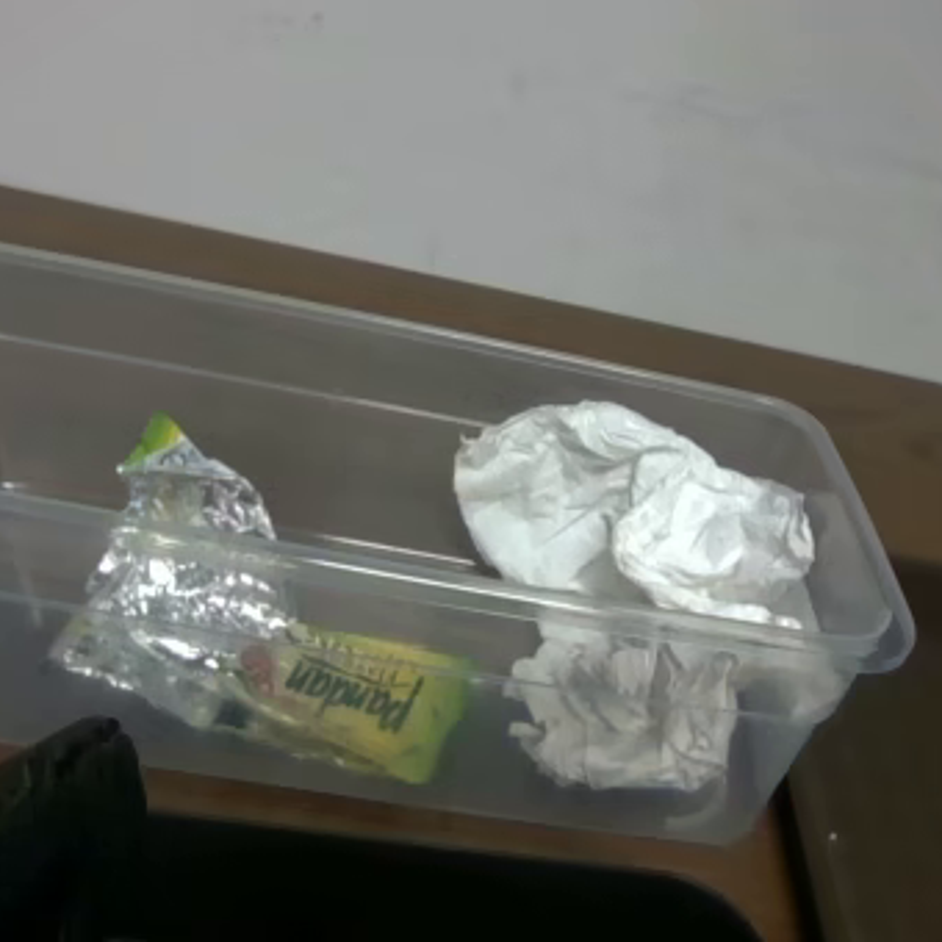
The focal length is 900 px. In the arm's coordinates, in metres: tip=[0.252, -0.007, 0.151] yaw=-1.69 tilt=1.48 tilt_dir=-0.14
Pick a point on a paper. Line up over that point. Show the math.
Paper: at (630, 511)
Where the gripper would land: below the image
Gap right in the image ≈ 0.051 m
Gap up in the image ≈ 0.192 m
Image right, in the arm's axes = (cos(yaw), sin(yaw)) = (cos(-1.69), sin(-1.69)) = (-0.119, -0.993)
Image up, in the arm's axes = (-sin(yaw), cos(yaw)) = (0.993, -0.119)
Move = gap right · image right + gap up · image up = 0.051 · (-0.119, -0.993) + 0.192 · (0.993, -0.119) = (0.185, -0.073) m
New position = tip + move = (0.252, -0.007) + (0.185, -0.073) = (0.437, -0.080) m
Length of the move = √(0.185² + (-0.073)²) = 0.199 m
Lined up before moving (within 0.02 m)? 0.199 ≥ 0.02, so no
